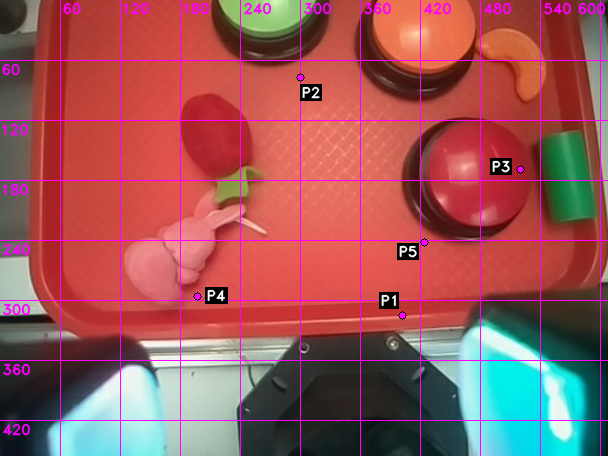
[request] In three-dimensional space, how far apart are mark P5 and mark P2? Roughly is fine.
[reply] 15 cm
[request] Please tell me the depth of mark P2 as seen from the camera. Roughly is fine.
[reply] 30 cm
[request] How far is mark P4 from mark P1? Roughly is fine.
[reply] 14 cm
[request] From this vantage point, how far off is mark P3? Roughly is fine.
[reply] 26 cm
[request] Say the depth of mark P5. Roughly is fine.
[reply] 29 cm
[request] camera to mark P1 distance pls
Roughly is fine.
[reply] 28 cm
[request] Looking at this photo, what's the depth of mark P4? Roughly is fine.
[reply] 29 cm
